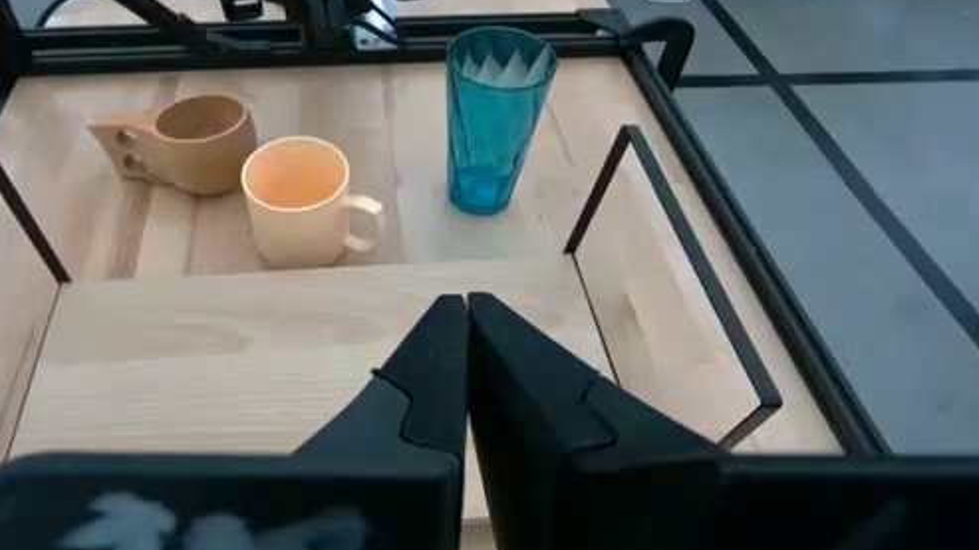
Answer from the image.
the blue cup measured length - 16.3 cm.
the pale handle at (360, 245) distance from lens - 54.7 cm.
the tan mug at (183, 145) aperture needed - 7.8 cm.
